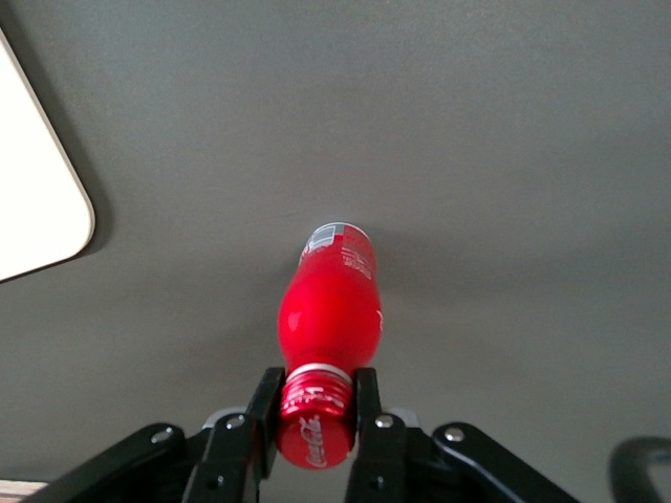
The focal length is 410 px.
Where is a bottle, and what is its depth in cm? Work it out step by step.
Pixel: (329, 320)
Endpoints: (279, 345), (376, 346)
Apparent size = sqrt((376 - 279)**2 + (346 - 345)**2) = 97 px
Actual size ~ 4.0 cm
Distance from the camera = focal length * actual size / apparent size = 410 * 4.0 / 97 = 16.9 cm
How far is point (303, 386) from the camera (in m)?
0.129
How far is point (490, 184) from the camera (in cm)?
27.9
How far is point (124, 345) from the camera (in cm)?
31.7
